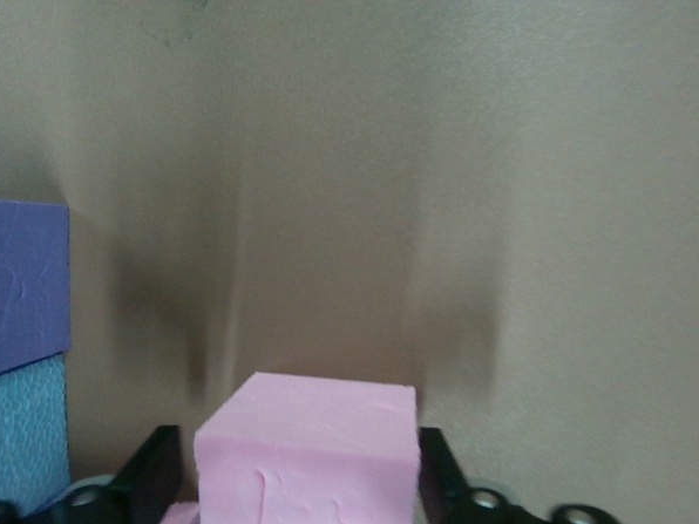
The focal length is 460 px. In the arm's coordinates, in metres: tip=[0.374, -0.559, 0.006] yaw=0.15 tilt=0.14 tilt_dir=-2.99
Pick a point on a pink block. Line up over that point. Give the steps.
Pink block: pixel (309, 469)
Where the gripper would land: (298, 458)
Offset right in the picture ≈ 0.013 m
Offset up in the picture ≈ 0.018 m (measured in the arm's xy plane; from this camera angle, the point appears below the landing spot)
Picture right, in the arm's axes = (cos(yaw), sin(yaw)) = (cos(0.15), sin(0.15)) = (0.989, 0.149)
Picture up, in the arm's axes = (-sin(yaw), cos(yaw)) = (-0.149, 0.989)
Move = offset right × picture right + offset up × picture up = 0.013 × (0.989, 0.149) + 0.018 × (-0.149, 0.989) = (0.010, 0.020) m
Goal = tip + move = (0.374, -0.559) + (0.010, 0.020) = (0.384, -0.539) m
Length of the move = √(0.010² + 0.020²) = 0.022 m
Already lined up (within 0.02 m)? 0.022 ≥ 0.02, so no
